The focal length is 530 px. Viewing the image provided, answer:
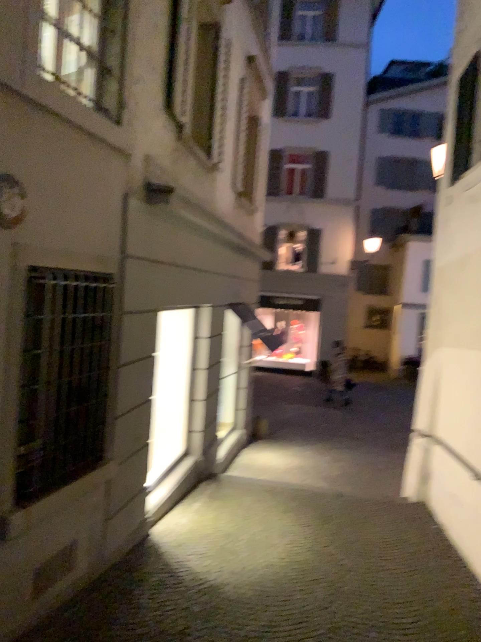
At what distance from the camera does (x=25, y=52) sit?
9.34 ft

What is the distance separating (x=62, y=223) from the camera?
131 inches

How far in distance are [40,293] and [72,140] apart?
1.02 metres

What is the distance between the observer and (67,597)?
12.2 ft

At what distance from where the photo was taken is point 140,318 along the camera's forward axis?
15.3 feet

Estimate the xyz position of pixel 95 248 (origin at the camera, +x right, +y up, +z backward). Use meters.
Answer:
(-1.02, 0.46, -3.76)

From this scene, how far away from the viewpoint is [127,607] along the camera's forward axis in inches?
145

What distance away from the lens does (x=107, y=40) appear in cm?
388

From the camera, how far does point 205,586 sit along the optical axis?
411 centimetres

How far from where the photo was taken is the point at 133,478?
475 cm

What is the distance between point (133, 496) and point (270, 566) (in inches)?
52.8

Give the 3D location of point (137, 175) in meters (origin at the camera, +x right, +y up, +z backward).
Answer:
(-0.82, 1.12, -4.32)

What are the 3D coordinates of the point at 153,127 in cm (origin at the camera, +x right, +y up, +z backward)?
(-74, 158, -455)

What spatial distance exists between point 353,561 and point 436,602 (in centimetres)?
79

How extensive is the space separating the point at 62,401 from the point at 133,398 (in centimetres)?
100

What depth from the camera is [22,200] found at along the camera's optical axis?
2.90m
